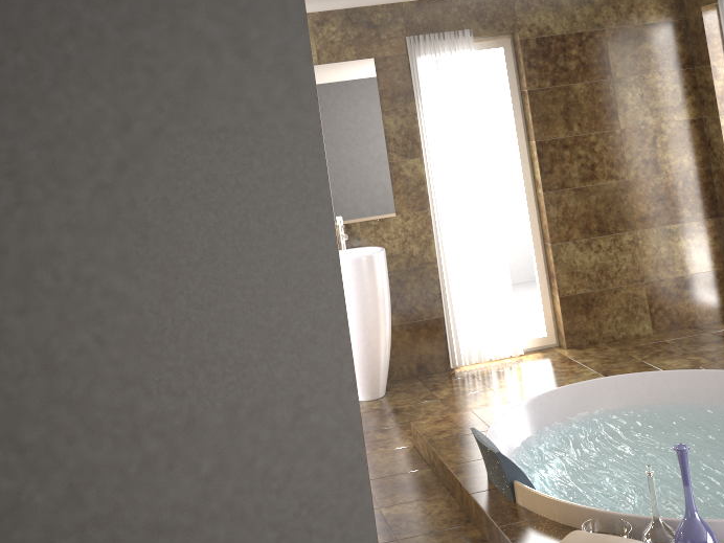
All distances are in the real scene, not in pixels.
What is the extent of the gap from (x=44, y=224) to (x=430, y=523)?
8.56 feet

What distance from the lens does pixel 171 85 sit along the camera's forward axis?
209 cm

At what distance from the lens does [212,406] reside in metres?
2.21

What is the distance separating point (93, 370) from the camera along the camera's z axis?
7.05ft

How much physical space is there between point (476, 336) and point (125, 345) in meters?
4.38

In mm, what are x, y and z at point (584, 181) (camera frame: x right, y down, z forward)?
(1546, -628, 6407)

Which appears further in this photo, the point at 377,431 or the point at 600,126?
the point at 600,126

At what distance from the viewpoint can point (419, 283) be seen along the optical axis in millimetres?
6265

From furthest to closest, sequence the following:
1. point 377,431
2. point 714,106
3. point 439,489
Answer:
1. point 714,106
2. point 377,431
3. point 439,489

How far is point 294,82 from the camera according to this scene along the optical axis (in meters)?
2.15

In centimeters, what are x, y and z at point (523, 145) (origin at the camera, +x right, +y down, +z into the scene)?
(114, -88, 640)

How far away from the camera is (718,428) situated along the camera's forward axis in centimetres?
461

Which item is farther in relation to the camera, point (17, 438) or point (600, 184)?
point (600, 184)

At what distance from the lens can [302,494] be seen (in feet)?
7.49

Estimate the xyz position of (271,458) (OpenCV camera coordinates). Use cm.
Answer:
(-21, 42, 226)

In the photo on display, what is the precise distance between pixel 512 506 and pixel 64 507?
2.22 m

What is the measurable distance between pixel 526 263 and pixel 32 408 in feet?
24.3

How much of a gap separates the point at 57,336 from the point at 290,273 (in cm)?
55

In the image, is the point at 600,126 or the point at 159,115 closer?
the point at 159,115

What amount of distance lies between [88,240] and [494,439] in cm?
284

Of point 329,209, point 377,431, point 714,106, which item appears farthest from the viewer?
point 714,106

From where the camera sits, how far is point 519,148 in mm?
6391

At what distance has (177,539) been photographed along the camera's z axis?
7.34 ft
